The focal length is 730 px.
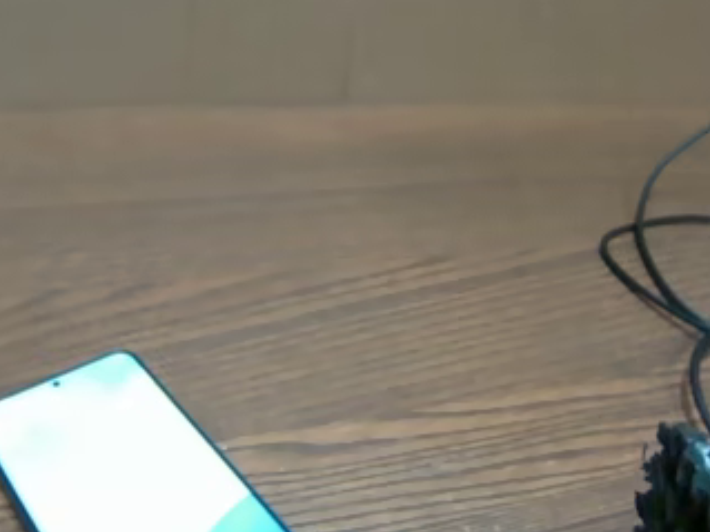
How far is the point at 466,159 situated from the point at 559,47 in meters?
0.214

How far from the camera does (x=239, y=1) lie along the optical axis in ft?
1.916

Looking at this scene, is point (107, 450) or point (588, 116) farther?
point (588, 116)

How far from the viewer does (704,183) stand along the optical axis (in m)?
0.631

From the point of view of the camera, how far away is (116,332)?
0.362 meters

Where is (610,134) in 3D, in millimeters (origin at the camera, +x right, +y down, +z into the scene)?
(244, -126, 697)

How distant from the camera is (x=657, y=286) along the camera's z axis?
0.476 m

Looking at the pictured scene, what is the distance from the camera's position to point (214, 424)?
0.324 m

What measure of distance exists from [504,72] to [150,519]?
1.889 ft

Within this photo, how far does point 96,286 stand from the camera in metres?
0.389

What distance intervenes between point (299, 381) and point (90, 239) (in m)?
0.165

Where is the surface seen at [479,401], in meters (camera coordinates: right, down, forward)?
(0.060, 0.066, 0.363)

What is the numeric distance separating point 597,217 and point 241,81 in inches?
12.42

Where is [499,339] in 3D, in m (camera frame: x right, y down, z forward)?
(0.079, 0.040, 0.406)

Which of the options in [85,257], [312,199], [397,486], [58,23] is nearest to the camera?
[397,486]

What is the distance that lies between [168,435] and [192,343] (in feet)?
0.229

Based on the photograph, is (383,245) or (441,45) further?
(441,45)

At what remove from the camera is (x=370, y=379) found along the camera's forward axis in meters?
0.364

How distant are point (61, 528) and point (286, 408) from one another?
0.366 feet

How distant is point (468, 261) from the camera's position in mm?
470

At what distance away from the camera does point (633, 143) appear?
682 millimetres

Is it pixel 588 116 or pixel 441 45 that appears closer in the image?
pixel 441 45

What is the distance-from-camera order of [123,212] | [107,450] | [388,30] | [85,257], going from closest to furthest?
[107,450] < [85,257] < [123,212] < [388,30]
